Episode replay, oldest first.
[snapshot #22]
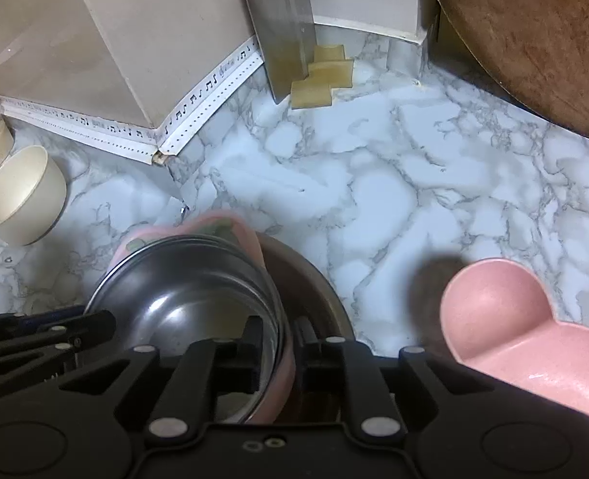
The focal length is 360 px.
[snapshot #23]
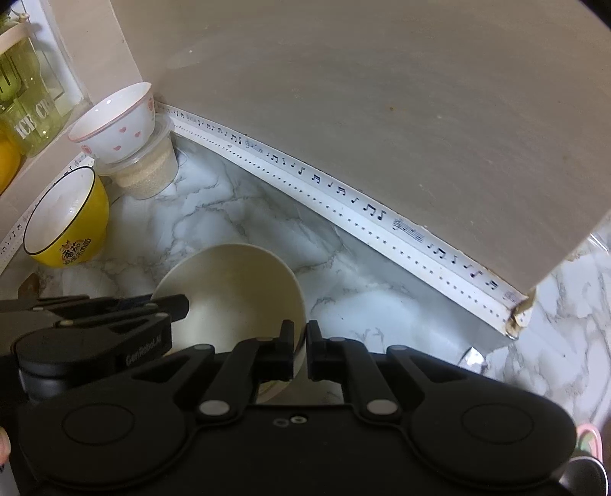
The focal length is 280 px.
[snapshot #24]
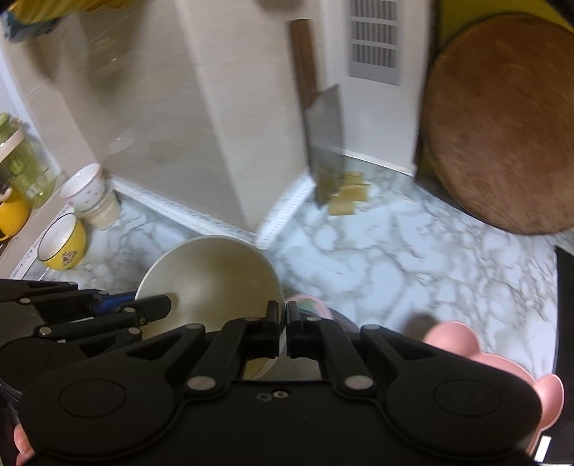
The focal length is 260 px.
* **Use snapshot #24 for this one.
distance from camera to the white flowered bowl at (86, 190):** 41.6 centimeters.
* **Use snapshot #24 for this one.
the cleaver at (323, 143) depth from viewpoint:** 37.0 centimeters.
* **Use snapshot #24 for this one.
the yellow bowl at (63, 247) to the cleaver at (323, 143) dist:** 50.8 centimeters.
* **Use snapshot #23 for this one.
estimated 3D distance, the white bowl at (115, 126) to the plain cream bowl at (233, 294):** 21.0 centimeters.
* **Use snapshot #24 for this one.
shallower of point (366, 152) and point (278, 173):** Point (278, 173).
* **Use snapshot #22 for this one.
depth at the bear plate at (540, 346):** 17.2 centimeters.
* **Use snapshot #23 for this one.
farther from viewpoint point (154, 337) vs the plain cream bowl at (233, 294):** The plain cream bowl at (233, 294).
